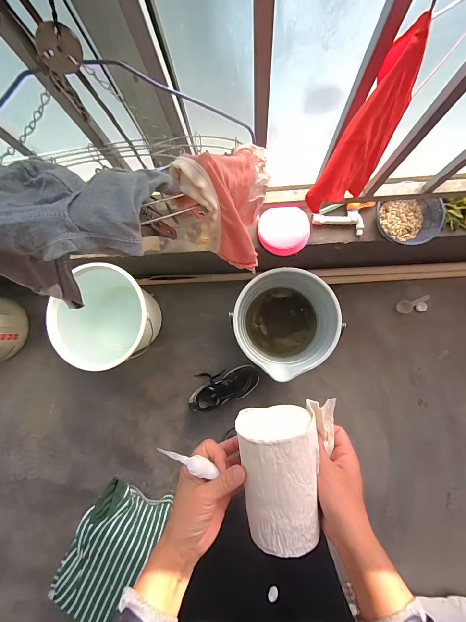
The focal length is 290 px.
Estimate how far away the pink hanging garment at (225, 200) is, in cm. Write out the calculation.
Opposite edges: (250, 145), (250, 271)
Physical size ≈ 13.0 cm
Size in the image = 271 − 145 = 126 px
Depth = focal length × physical size ÷ size in the image = 290 × 13.0 ÷ 126 = 29.9 cm
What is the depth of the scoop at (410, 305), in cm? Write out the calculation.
Opposite edges: (395, 306), (429, 299)
Physical size ≈ 12.6 cm
Size in the image = √((429 − 395)² + (306 − 299)²) = 35 px
Depth = focal length × physical size ÷ size in the image = 290 × 12.6 ÷ 35 = 104.4 cm
